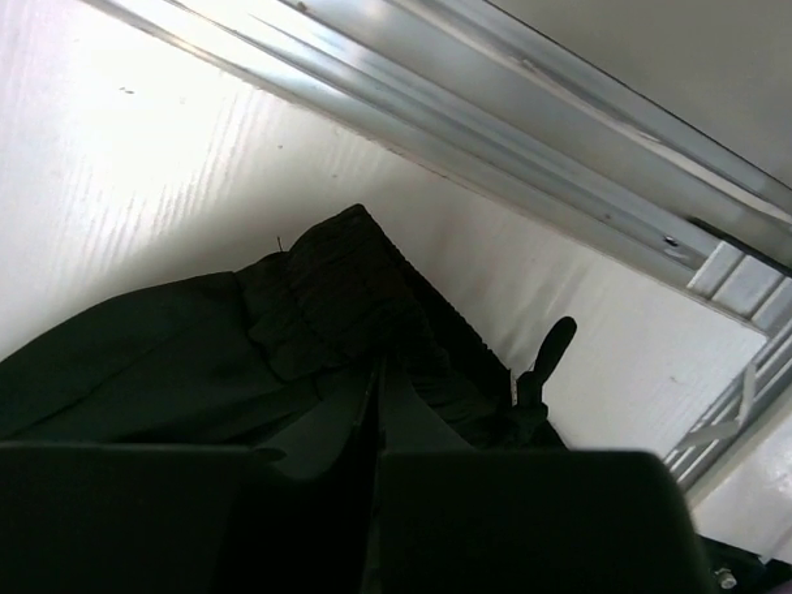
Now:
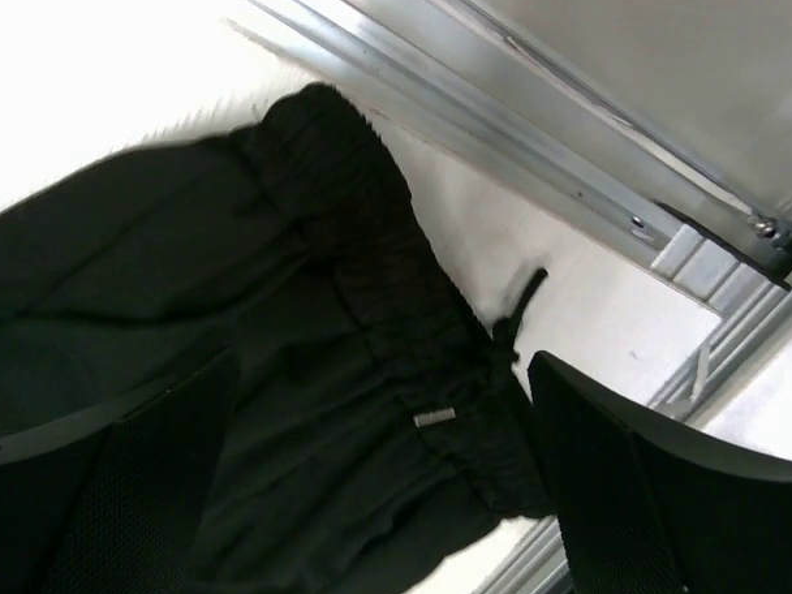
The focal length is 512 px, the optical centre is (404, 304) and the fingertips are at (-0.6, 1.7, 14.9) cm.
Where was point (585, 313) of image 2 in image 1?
[619, 340]
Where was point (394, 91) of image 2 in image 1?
[408, 126]
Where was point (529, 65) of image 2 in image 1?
[547, 87]
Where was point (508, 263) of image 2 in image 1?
[538, 298]
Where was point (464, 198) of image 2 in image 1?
[488, 234]
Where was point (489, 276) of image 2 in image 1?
[518, 312]
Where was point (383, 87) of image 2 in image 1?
[397, 123]
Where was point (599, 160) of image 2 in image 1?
[627, 180]
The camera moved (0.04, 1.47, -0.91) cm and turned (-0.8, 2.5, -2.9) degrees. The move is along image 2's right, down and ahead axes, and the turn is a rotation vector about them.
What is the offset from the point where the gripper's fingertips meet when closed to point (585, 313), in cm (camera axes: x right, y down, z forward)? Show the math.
In image 1: (619, 340)
Lens distortion: small
With the camera's turn undone = (619, 340) rotated by (0.8, -2.5, 2.9) degrees = (591, 342)
Shift in y = 342 - 313 = 29 px
Pixels from centre = 342 - 304 = 38 px
Depth = (focal length · move down - pixels from centre · move ahead) / shift = (512 · 1.47 - 38 · (-0.91)) / 29 = (752.64 - (-34.58)) / 29 = 787.22 / 29 = 27.1 cm
Right of the camera = (x - centre x) · depth / focal length = (585 - 404) · 27.1 / 512 = 9.6 cm
Down from the camera = (y - centre y) · depth / focal length = (313 - 304) · 27.1 / 512 = 0.5 cm
From the fingertips = (right, down, depth) - fingertips = (9.6, 0.5, 27.1) - (-0.6, 1.7, 14.9) = (10.2, -1.2, 12.2) cm
If I closed now, would that point be between the fingertips? no
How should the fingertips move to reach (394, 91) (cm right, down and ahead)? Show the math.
In image 1: (408, 126)
Lens distortion: small
With the camera's turn undone = (408, 126) rotated by (0.8, -2.5, 2.9) degrees = (395, 118)
Shift in y = 118 - 91 = 27 px
Pixels from centre = 118 - 304 = -186 px
Depth = (focal length · move down - pixels from centre · move ahead) / shift = (512 · 1.47 - (-186) · (-0.91)) / 27 = (752.64 - 169.26) / 27 = 583.38 / 27 = 21.6 cm
Right of the camera = (x - centre x) · depth / focal length = (394 - 404) · 21.6 / 512 = -0.4 cm
Down from the camera = (y - centre y) · depth / focal length = (91 - 304) · 21.6 / 512 = -9.0 cm
From the fingertips = (right, down, depth) - fingertips = (-0.4, -9.0, 21.6) - (-0.6, 1.7, 14.9) = (0.2, -10.7, 6.7) cm
If I closed now, would that point be between the fingertips? no
